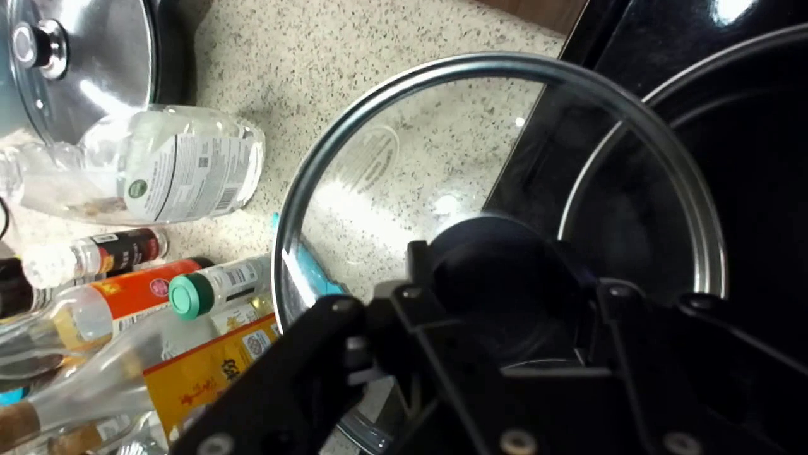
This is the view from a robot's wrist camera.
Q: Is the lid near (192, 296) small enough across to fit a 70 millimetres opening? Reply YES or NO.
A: YES
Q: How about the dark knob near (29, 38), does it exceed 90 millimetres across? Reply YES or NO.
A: NO
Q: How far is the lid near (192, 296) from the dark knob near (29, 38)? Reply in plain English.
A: Between the lid near (192, 296) and the dark knob near (29, 38), the distance is 322 millimetres.
